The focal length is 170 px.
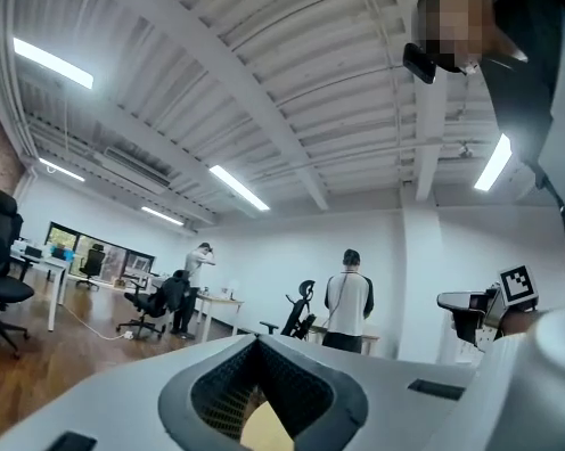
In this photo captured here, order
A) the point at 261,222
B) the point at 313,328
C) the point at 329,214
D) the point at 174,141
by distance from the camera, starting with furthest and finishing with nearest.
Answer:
1. the point at 261,222
2. the point at 329,214
3. the point at 174,141
4. the point at 313,328

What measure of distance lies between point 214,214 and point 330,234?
3.419m

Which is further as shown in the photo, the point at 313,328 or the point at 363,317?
the point at 313,328

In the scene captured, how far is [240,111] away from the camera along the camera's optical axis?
1842 millimetres

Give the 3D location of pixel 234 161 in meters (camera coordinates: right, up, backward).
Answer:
(-0.768, 1.067, -2.697)

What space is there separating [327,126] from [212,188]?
2.244 meters

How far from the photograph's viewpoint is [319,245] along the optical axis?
10.183 ft

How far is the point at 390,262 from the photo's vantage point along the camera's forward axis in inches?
96.46

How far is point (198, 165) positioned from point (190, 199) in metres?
1.827

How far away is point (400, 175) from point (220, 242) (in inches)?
165.39

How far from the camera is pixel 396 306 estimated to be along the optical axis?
2162 mm

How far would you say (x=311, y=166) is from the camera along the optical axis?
249.7 cm

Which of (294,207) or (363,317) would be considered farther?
(294,207)

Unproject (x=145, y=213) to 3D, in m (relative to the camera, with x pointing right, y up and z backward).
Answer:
(-3.779, 0.421, -3.950)

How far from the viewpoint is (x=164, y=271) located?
15.326 ft

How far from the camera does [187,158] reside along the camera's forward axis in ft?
8.286

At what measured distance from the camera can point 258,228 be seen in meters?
3.963

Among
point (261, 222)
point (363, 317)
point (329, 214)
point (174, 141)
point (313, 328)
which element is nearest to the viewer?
point (363, 317)

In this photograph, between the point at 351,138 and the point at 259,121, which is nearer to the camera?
the point at 259,121

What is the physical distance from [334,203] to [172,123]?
2910mm

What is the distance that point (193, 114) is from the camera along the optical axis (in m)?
1.854

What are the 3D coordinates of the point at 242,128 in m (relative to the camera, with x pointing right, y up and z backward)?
(-0.492, 1.274, -2.075)

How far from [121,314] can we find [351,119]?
4.453 meters
